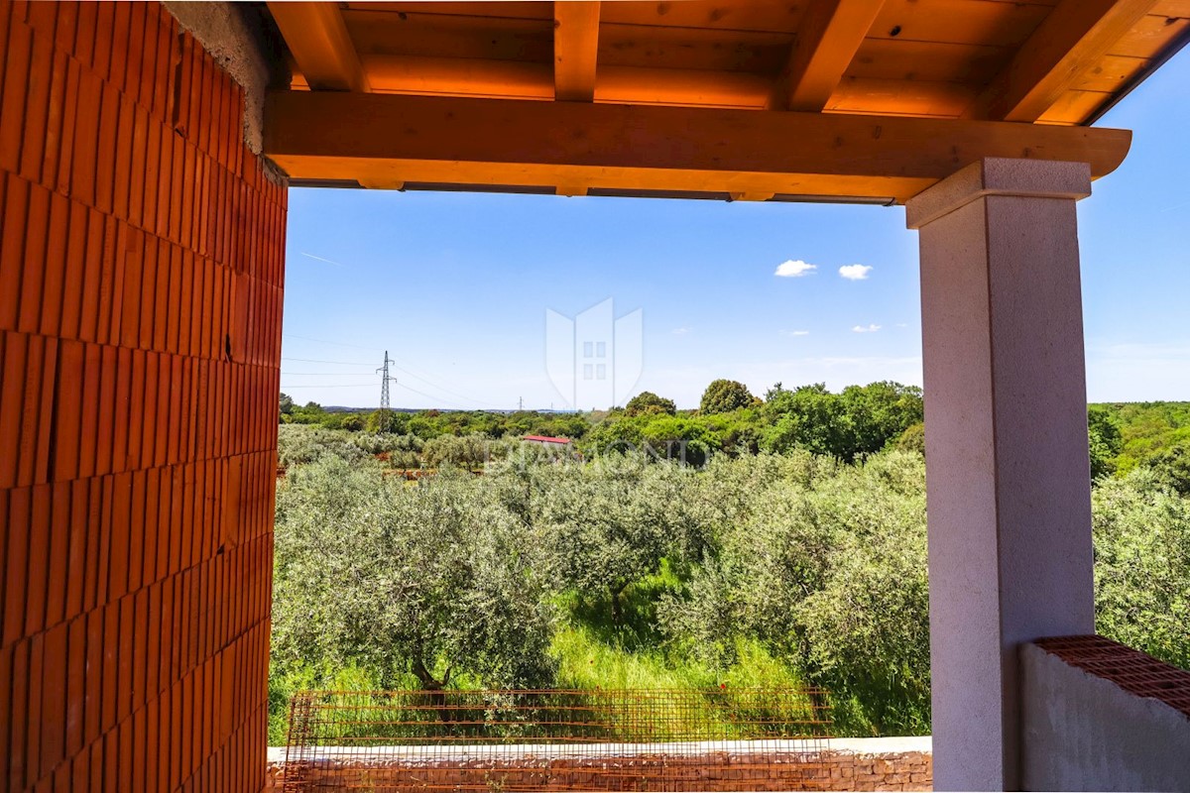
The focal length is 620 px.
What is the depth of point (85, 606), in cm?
107.0
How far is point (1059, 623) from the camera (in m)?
1.552
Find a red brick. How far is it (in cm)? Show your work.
Position in the image: (37, 103)
Edges: (30, 179), (40, 4)
Size in the image = √((40 - 30)² + (179 - 4)²) = 175 px
True size ≈ 27.7 cm
Depth = focal length · true size / size in the image = 620 · 27.7 / 175 = 98.1 cm
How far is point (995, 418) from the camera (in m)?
1.590
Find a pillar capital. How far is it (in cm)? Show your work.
Position in the image: (1000, 183)
Edges: (904, 204), (1090, 169)
Size in the image = √((1090 - 904)² + (204 - 169)²) = 189 px
True size ≈ 49.7 cm
Depth = focal length · true size / size in the image = 620 · 49.7 / 189 = 163.0 cm
